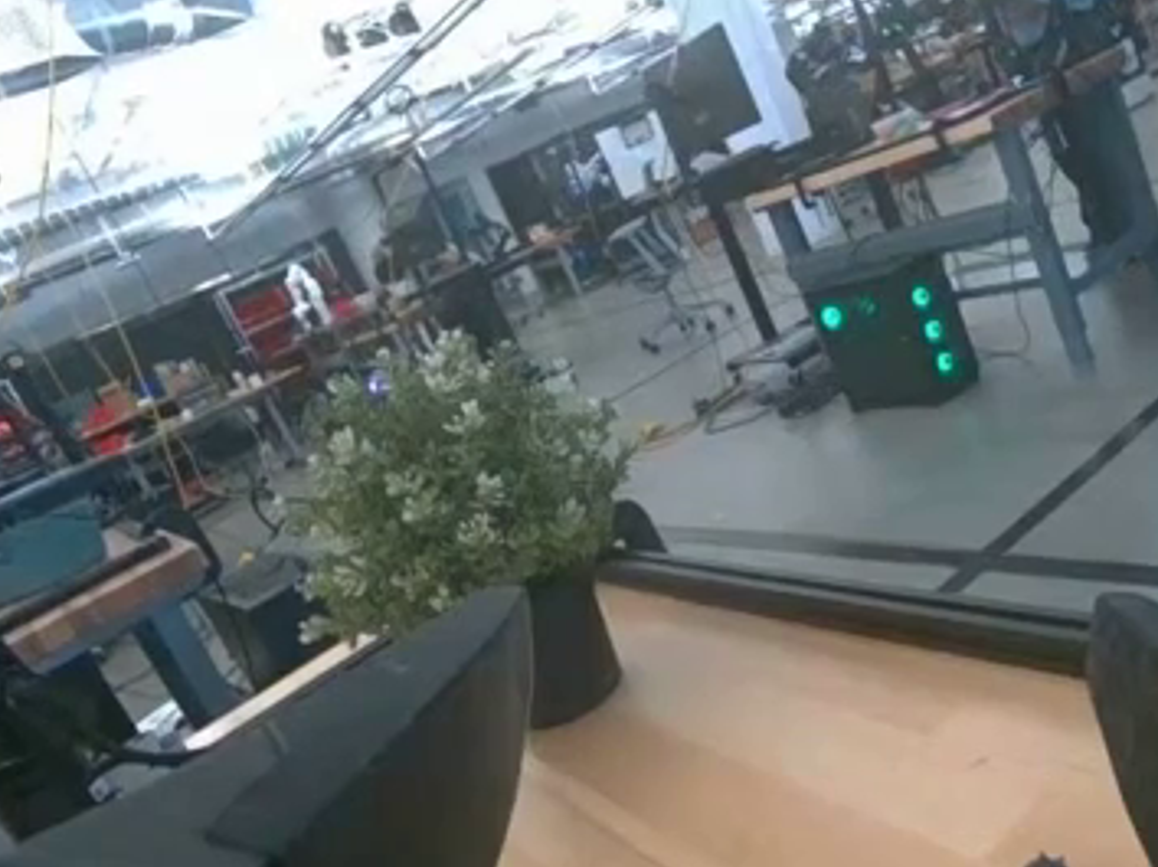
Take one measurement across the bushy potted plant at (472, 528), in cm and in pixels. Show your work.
True size ~ 15.7 cm
Opposite edges: (295, 520), (609, 535)
Size in the image = sqrt((609 - 295)**2 + (535 - 520)**2) = 314 px
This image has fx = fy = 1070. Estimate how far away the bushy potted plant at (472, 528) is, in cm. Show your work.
Distance = focal length * true size / size in the image = 1070 * 15.7 / 314 = 53.5 cm
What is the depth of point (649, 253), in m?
4.351
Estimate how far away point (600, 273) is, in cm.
444.9
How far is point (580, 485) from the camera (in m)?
0.538
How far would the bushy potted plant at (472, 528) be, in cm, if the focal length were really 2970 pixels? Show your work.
Distance = focal length * true size / size in the image = 2970 * 15.7 / 314 = 148.5 cm
